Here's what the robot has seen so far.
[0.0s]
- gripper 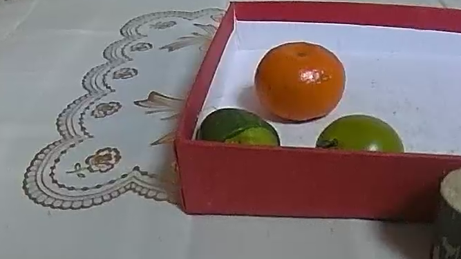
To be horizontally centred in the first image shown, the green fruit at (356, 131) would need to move left.
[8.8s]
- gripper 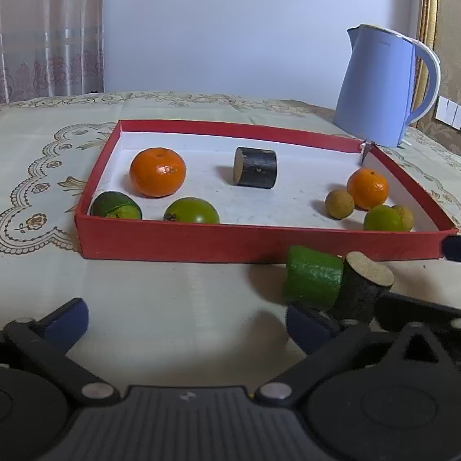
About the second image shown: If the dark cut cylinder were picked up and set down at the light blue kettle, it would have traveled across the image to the right.
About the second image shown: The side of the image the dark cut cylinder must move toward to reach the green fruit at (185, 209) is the left.
